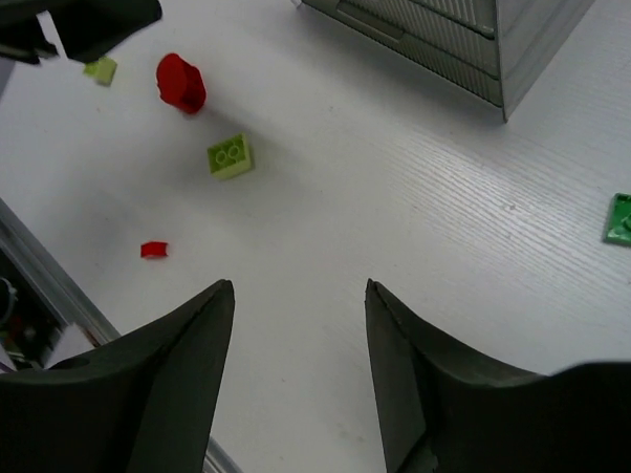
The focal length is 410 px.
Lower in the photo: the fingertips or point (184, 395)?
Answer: point (184, 395)
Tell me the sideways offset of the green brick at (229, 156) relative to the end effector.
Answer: 3.4 inches to the left
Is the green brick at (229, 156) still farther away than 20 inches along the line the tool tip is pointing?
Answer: no
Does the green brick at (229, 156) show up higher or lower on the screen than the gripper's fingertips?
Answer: higher
